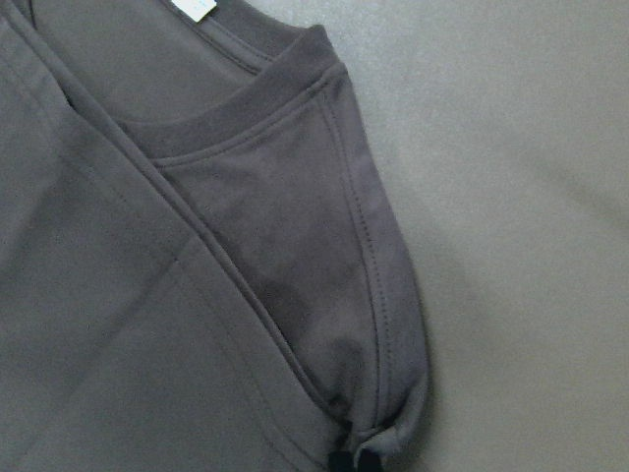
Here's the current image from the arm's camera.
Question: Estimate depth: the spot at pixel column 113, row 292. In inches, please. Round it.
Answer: 8 in

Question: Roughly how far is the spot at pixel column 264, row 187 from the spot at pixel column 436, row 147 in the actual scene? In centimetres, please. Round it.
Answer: 7 cm

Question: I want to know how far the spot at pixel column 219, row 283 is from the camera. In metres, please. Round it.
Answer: 0.18 m

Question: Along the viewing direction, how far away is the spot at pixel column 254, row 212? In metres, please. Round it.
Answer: 0.18 m

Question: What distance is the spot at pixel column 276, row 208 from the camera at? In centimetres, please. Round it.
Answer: 18 cm

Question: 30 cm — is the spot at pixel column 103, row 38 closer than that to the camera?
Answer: Yep

